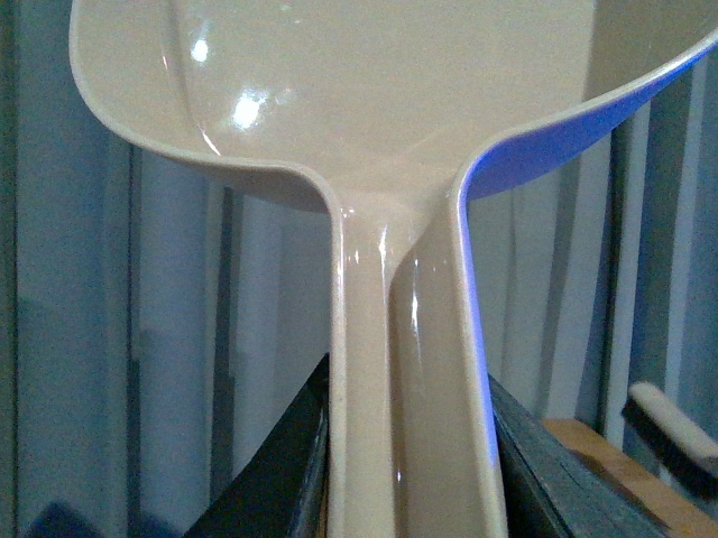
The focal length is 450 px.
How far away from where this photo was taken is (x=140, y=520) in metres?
0.665

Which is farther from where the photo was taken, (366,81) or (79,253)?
(79,253)

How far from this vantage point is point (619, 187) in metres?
0.761

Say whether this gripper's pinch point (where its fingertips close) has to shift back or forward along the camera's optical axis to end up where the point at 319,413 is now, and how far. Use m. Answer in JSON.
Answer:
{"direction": "back", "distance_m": 0.022}

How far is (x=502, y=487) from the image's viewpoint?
0.070m

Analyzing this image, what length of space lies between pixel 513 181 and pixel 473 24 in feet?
0.319

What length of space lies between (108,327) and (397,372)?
2.287ft

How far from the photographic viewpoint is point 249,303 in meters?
0.647

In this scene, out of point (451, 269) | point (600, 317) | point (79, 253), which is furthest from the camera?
point (600, 317)

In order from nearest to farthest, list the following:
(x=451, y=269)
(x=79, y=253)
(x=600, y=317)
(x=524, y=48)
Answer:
1. (x=451, y=269)
2. (x=524, y=48)
3. (x=79, y=253)
4. (x=600, y=317)

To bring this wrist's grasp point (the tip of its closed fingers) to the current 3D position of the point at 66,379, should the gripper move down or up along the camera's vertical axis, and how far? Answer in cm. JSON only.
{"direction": "down", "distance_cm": 12.8}

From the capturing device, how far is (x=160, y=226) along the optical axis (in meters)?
0.640

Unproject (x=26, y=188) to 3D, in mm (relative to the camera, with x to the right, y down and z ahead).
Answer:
(-438, -114, 586)

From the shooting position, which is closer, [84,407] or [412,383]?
[412,383]

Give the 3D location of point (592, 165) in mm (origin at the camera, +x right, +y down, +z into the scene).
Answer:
(398, -186, 752)

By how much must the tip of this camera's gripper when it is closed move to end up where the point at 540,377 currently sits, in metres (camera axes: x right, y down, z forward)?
(0.316, 0.161, 0.694)

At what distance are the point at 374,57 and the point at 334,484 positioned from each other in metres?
0.165

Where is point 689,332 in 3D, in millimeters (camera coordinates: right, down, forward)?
(582, 101, 779)

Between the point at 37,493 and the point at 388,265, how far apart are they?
75.5 centimetres

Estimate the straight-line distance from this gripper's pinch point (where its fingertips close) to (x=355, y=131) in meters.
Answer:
0.107

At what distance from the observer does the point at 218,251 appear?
0.667 metres

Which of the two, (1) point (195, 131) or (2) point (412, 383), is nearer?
(2) point (412, 383)

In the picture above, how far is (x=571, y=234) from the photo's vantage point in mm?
767

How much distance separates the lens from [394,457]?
8.5cm

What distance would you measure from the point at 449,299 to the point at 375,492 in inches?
1.45

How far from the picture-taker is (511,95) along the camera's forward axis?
165 mm

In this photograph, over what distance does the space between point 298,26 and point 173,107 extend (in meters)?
0.064
